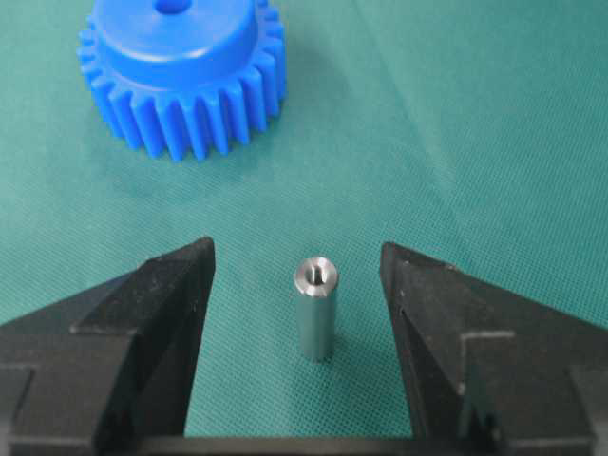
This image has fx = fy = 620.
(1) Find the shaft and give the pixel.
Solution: [314, 309]
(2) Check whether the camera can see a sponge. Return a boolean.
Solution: False
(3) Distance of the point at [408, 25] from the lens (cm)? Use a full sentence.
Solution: Judging by eye, the point at [408, 25] is 27.9 centimetres from the camera.
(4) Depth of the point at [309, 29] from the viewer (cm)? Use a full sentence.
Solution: In camera coordinates, the point at [309, 29] has a depth of 27.9 centimetres.
